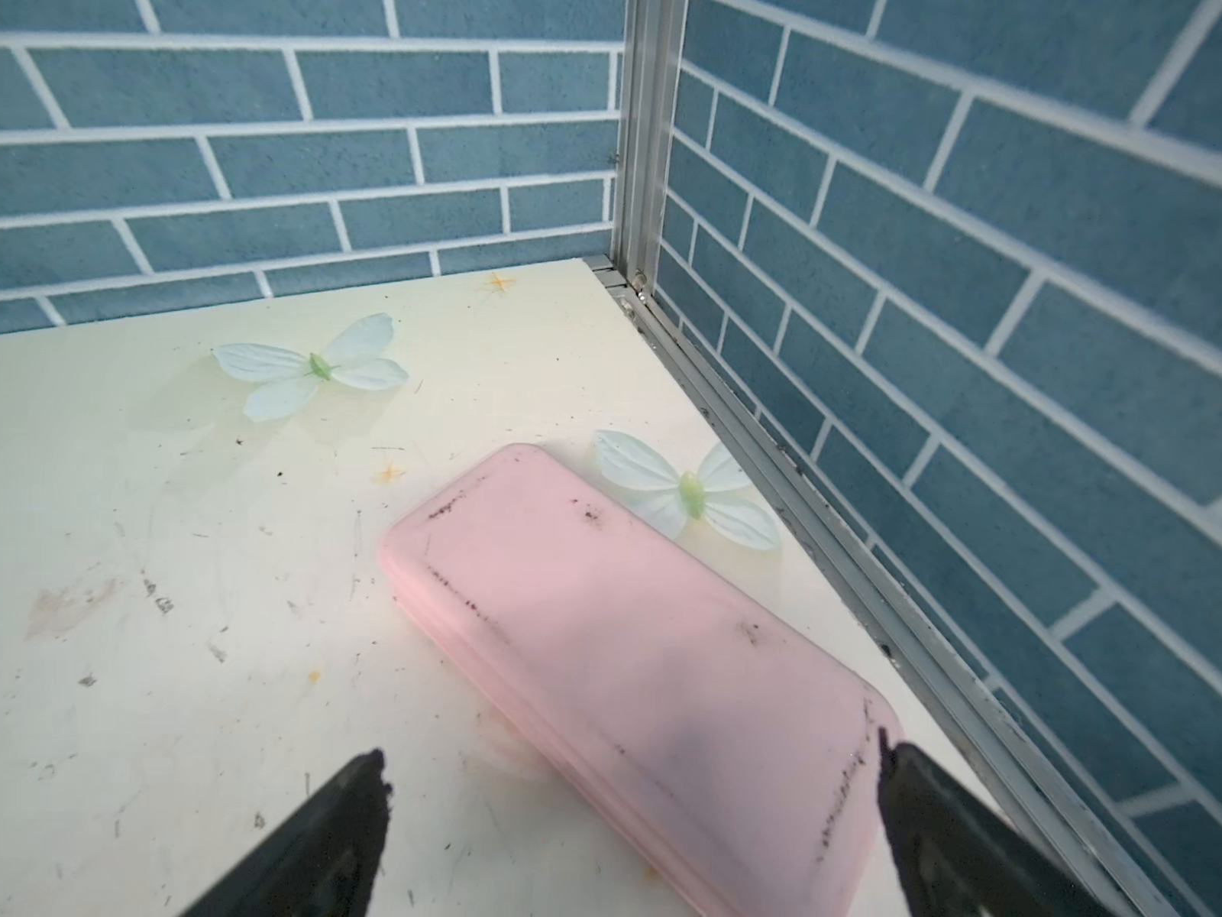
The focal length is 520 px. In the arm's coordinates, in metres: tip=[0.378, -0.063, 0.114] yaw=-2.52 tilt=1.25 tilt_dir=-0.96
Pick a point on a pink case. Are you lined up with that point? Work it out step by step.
Pink case: pixel (635, 659)
Spot straight below the gripper: (603, 878)
Error right in the picture ~ 0.008 m
Error up in the picture ~ 0.056 m
Picture right, in the arm's axes = (cos(yaw), sin(yaw)) = (cos(-2.52), sin(-2.52)) = (-0.813, -0.582)
Picture up, in the arm's axes = (-sin(yaw), cos(yaw)) = (0.582, -0.813)
Move = error right * picture right + error up * picture up = 0.008 * (-0.813, -0.582) + 0.056 * (0.582, -0.813) = (0.026, -0.050) m
New position = tip + move = (0.378, -0.063) + (0.026, -0.050) = (0.404, -0.113) m
Distance to move = sqrt(0.026**2 + (-0.050)**2) = 0.056 m
Lined up (within 0.02 m)? 0.056 >= 0.02, so no
